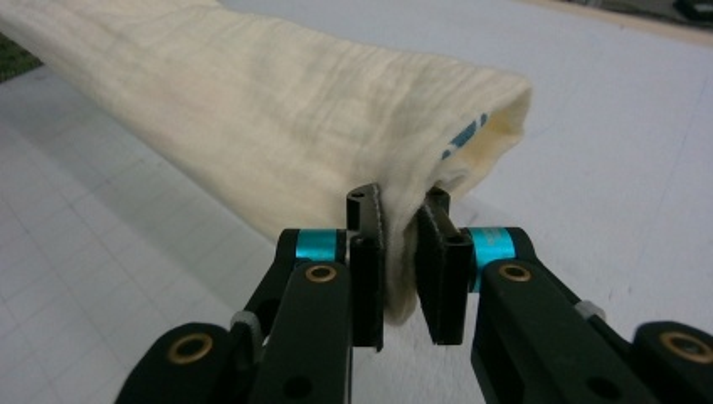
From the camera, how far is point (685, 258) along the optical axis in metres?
0.175

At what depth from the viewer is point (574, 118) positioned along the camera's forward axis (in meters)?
0.244

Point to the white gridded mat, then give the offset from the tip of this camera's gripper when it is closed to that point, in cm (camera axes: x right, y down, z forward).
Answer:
[126,253], offset (-13.2, 2.2, 8.4)

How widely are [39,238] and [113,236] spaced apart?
4.4 centimetres

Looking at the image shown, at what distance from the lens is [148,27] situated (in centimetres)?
17.0

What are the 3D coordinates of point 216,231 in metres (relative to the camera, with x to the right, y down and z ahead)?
(-0.077, 0.017, 0.202)

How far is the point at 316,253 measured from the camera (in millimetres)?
79

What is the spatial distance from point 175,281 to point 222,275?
2.4 centimetres

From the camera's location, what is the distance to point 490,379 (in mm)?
67

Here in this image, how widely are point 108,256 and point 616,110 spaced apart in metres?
0.328

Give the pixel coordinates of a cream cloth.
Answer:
(254, 110)

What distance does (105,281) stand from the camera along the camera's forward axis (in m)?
0.185

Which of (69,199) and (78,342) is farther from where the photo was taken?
(69,199)

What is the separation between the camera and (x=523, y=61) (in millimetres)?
292

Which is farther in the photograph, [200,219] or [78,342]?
[200,219]

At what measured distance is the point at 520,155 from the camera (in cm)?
22.5

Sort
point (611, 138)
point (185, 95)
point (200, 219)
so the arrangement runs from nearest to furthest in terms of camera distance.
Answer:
point (185, 95) → point (200, 219) → point (611, 138)

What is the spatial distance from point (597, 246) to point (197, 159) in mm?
191

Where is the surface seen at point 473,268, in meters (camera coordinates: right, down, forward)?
(0.025, 0.014, 0.077)
